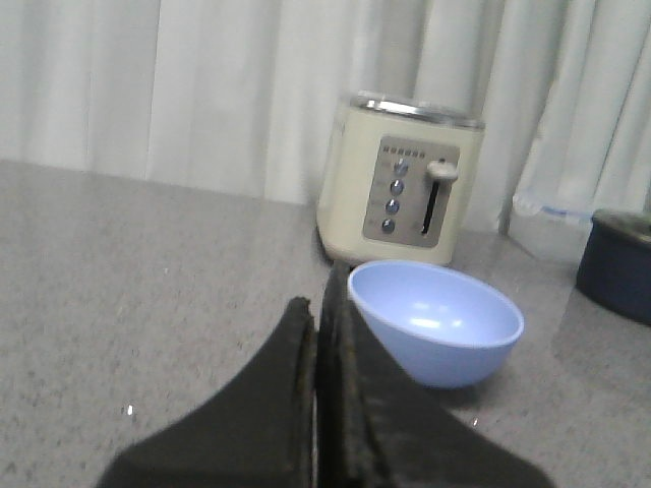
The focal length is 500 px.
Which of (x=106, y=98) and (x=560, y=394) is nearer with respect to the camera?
(x=560, y=394)

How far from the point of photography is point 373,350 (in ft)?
0.294

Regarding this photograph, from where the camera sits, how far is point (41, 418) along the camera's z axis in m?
0.275

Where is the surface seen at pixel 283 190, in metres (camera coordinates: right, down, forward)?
(-0.068, -0.049, 0.786)

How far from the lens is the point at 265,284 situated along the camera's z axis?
1.602ft

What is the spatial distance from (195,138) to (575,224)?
1.822ft

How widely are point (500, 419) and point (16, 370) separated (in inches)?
12.38

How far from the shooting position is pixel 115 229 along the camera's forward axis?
565mm

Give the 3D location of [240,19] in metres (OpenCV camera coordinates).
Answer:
(-0.120, -0.283, 0.704)

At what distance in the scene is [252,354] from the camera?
1.207 ft

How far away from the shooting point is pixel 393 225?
52.2 centimetres

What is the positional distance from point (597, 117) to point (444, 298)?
509 millimetres

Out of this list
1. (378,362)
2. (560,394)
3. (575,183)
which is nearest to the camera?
(378,362)

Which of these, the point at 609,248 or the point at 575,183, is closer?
the point at 609,248

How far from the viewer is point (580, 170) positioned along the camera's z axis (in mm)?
797

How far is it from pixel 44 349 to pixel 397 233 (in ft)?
1.090

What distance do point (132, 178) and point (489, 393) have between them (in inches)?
23.85

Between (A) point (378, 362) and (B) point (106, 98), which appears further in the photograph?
(B) point (106, 98)

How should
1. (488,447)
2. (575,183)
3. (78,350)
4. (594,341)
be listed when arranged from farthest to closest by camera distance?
(575,183) → (594,341) → (78,350) → (488,447)

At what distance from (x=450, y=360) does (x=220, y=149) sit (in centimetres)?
53.4

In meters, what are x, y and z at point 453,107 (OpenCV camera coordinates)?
(0.194, -0.174, 0.764)

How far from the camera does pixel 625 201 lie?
827 millimetres

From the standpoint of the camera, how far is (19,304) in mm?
382
